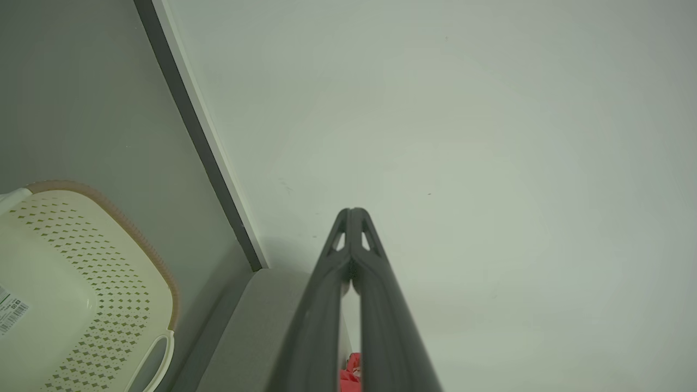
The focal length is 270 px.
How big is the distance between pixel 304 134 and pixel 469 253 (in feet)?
1.91

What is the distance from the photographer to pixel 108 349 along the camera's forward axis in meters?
0.39

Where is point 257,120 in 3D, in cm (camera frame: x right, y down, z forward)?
(-21.3, -20.4, 60.0)

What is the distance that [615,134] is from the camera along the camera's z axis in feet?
1.79

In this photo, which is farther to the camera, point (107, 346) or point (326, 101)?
point (326, 101)

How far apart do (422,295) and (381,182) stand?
18.17 inches

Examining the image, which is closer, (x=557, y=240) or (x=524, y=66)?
(x=524, y=66)

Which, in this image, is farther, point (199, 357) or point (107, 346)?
point (199, 357)

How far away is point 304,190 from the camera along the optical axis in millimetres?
695

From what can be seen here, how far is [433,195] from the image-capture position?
0.69 metres

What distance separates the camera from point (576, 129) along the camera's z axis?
0.56 metres

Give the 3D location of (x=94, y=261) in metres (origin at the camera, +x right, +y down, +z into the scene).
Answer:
(-0.380, 0.078, 0.370)

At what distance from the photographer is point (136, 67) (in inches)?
20.30

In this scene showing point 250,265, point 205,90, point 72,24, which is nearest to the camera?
point 72,24

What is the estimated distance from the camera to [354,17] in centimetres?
48.6

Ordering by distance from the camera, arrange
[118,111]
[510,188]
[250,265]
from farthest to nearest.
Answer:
[250,265], [510,188], [118,111]

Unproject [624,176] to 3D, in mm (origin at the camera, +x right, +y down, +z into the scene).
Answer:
(632, -73, 573)

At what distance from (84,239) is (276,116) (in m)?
0.41

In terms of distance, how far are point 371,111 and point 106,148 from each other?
20.40 inches

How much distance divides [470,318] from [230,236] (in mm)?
848

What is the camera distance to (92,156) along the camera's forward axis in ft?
1.42

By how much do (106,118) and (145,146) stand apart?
0.287 ft

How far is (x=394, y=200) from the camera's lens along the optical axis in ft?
2.29
